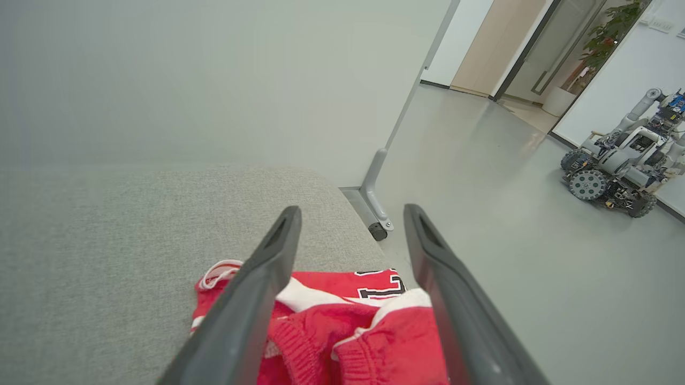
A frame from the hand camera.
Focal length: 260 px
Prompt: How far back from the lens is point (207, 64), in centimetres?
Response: ~50.4 cm

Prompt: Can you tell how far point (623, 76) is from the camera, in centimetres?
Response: ~247.8 cm

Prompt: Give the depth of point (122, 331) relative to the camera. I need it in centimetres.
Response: ~17.7 cm

